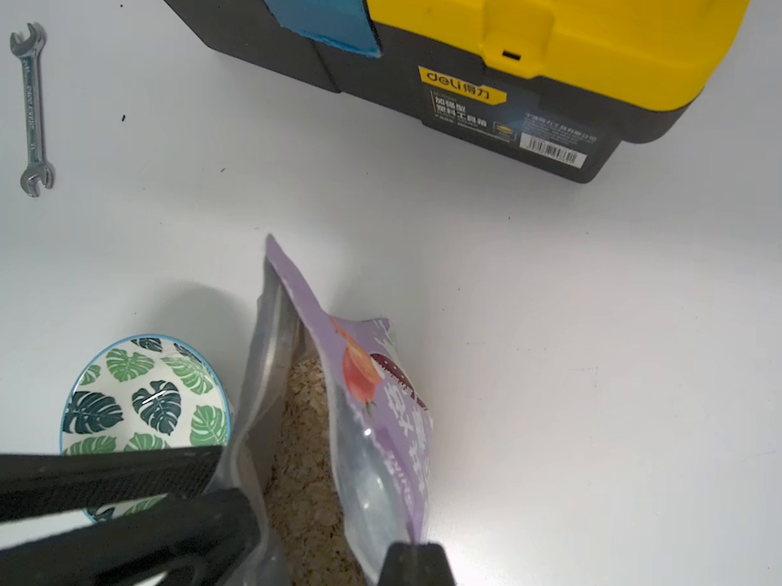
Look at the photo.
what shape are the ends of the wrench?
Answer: Both ends are open, U-shaped jaws.
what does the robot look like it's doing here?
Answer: It seems to be handling an open bag of oat-like flakes, maybe to pour some out.
How far must you still advance to be level with the leafy bowl at (136, 397)? Reply in plain English.
Answer: It's 20.3cm.
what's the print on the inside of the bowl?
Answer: It has green and dark leaf shapes on a white background.
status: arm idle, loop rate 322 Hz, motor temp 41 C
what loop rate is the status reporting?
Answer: The loop rate is 322 Hz.
I need to line up with the leafy bowl at (136, 397). How far sideways? Reply in plain English.
Answer: 20.9cm left.
